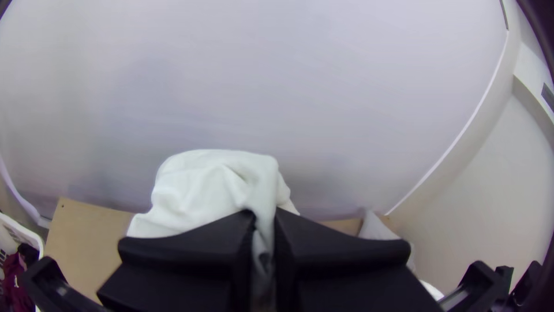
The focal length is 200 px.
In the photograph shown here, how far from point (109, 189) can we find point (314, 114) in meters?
0.580

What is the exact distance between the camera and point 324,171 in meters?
0.565

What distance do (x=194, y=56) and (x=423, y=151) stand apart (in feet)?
2.833

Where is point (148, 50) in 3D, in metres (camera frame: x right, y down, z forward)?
(-0.185, -0.176, 0.247)

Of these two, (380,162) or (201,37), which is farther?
(380,162)

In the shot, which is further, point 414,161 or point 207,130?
point 414,161

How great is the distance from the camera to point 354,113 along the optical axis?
429 millimetres

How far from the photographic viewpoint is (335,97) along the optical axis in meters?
0.389

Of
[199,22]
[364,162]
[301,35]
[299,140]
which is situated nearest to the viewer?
[199,22]

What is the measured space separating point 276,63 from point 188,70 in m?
0.151

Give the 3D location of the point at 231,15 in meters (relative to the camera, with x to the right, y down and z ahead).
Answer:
(-0.048, -0.219, 0.243)

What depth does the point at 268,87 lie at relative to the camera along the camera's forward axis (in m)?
0.350

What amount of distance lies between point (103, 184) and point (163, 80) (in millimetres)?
366

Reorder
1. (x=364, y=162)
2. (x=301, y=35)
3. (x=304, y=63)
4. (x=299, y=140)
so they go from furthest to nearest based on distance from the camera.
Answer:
(x=364, y=162), (x=299, y=140), (x=304, y=63), (x=301, y=35)

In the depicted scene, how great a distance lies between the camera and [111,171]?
1.320 ft

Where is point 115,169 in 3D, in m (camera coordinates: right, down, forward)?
(-0.370, 0.023, 0.401)

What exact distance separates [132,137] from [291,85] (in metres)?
0.344

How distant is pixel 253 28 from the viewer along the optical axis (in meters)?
0.265

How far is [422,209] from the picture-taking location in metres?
0.804

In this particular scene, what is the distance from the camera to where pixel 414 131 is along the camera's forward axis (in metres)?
0.523

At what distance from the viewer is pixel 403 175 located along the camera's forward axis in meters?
0.721

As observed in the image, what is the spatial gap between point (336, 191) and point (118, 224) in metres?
0.675
